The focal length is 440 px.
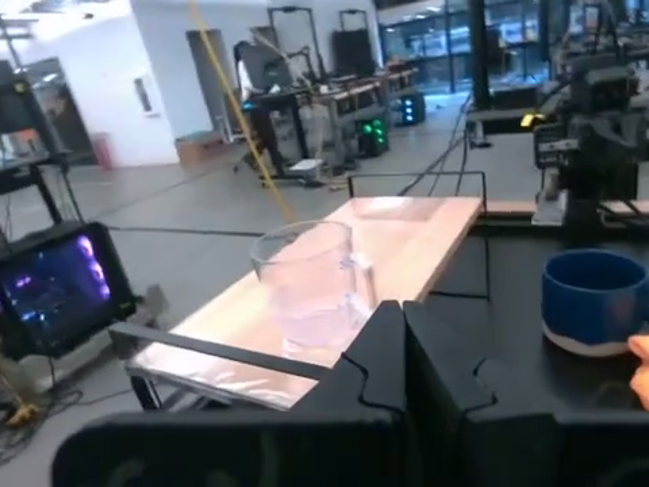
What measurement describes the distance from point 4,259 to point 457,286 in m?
2.20

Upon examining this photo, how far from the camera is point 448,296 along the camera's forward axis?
0.62 m

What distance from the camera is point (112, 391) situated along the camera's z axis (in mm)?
2113

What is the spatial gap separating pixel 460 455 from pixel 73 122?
7686 millimetres

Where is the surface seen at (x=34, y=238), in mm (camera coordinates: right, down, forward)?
(-1423, -22, 2269)

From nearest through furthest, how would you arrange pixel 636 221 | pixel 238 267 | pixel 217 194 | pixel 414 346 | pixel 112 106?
pixel 414 346 < pixel 636 221 < pixel 238 267 < pixel 217 194 < pixel 112 106

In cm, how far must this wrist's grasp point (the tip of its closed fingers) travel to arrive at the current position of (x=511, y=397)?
5.0

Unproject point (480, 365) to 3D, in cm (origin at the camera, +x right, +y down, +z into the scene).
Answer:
(2.5, 2.0, 6.9)

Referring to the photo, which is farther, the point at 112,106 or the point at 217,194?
the point at 112,106

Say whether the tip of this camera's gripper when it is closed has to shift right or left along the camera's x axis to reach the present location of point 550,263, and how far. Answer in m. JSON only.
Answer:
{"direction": "right", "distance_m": 0.248}

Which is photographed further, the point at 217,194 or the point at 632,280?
the point at 217,194

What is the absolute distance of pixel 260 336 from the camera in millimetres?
360

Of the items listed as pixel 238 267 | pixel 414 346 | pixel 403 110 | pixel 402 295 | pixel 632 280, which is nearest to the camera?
pixel 414 346

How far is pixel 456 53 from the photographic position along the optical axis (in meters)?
5.55

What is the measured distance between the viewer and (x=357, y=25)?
5.61 m

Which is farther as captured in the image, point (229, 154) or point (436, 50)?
point (229, 154)

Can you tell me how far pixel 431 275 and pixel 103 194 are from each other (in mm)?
6406

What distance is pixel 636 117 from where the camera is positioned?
512 mm

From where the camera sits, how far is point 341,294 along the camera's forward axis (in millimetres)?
297

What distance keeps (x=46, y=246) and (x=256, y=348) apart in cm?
229.1

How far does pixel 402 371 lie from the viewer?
0.07 meters

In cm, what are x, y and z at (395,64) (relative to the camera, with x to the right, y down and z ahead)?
(93.3, -233.4, 565.1)

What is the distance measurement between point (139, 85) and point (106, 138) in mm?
962

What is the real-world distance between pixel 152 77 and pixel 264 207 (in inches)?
130.71

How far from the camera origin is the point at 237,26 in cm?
571.2

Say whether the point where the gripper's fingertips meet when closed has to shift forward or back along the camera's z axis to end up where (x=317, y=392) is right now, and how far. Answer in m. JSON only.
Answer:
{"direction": "back", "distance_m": 0.046}

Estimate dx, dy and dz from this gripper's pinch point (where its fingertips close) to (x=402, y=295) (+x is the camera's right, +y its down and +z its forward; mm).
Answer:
(49, 25, 269)
